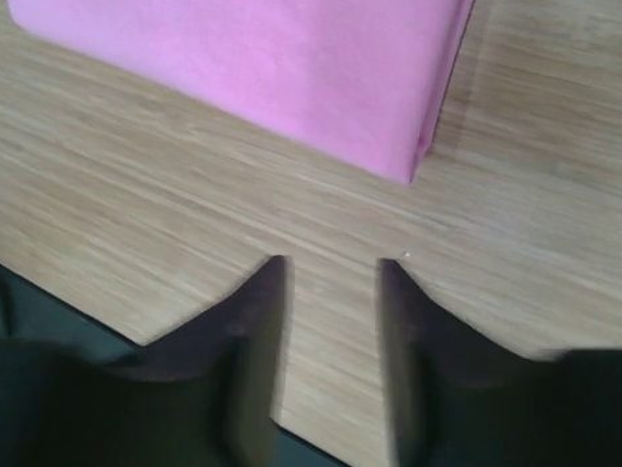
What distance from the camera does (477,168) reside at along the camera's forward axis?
20.2 centimetres

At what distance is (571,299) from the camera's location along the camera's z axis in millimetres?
203

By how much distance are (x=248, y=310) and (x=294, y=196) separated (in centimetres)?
15.6

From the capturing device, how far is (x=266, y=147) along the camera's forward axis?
249mm

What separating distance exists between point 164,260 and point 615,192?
0.25m

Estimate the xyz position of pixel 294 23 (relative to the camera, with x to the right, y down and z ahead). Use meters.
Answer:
(-0.007, -0.082, 0.201)

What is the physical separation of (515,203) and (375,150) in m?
0.06

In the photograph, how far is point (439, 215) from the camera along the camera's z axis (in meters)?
0.22

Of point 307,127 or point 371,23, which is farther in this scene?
point 307,127

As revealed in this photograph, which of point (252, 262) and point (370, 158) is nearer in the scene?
point (370, 158)

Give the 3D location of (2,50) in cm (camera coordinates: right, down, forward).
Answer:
(-19.2, -11.4, 32.6)

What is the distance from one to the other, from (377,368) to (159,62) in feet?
0.60

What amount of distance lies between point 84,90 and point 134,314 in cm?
15.0

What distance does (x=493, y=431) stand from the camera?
0.147 feet

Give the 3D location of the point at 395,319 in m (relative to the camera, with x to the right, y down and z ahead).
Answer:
(0.016, 0.016, 0.097)

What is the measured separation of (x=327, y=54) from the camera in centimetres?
19.9

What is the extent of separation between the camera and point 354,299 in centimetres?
26.0

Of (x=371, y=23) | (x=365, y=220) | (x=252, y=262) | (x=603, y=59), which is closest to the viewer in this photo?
(x=603, y=59)

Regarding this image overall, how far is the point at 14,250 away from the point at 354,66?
1.110 ft

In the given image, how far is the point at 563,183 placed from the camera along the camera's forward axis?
187 millimetres

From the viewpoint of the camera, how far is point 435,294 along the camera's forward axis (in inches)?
9.20

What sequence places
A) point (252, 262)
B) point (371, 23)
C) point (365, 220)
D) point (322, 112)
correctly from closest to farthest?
point (371, 23)
point (322, 112)
point (365, 220)
point (252, 262)

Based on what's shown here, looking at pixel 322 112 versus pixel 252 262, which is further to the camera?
pixel 252 262
